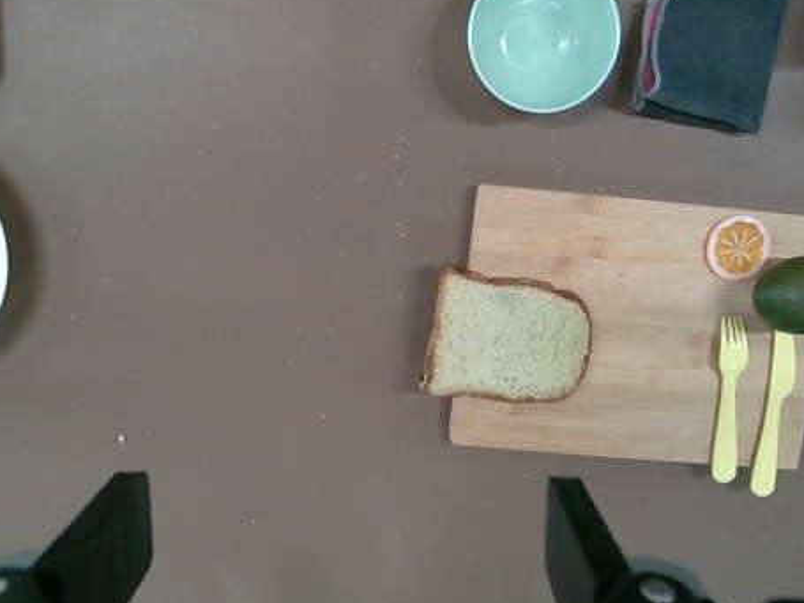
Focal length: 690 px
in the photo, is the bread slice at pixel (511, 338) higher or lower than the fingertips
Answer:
higher
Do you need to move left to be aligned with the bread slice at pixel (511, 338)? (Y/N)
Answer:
N
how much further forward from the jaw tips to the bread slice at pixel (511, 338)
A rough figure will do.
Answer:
0.42 metres
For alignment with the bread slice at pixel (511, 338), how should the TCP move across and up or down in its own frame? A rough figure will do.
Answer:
right by 0.11 metres; down by 0.07 metres
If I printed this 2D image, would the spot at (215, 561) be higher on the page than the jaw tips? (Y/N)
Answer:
N
